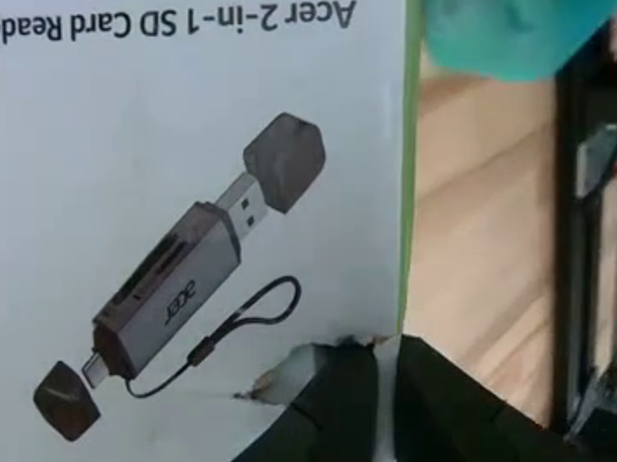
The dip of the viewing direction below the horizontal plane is 45°.
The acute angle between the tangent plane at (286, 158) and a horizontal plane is 54°.
